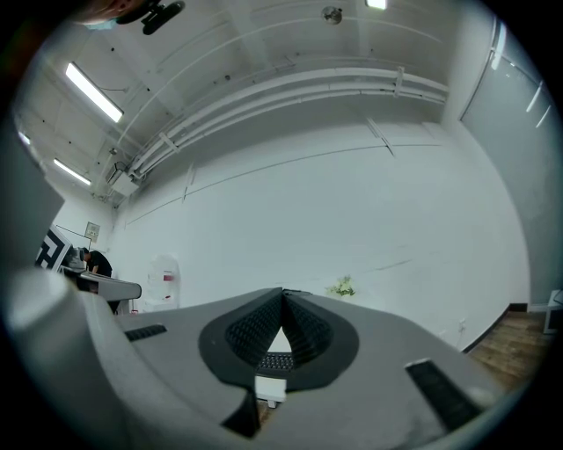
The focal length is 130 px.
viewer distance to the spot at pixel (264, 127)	5.7 feet.
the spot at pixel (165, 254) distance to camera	4.5 feet.
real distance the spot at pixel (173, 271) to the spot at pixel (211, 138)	7.5 feet.
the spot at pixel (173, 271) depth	4.0 feet.
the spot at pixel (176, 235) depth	4.7 feet.
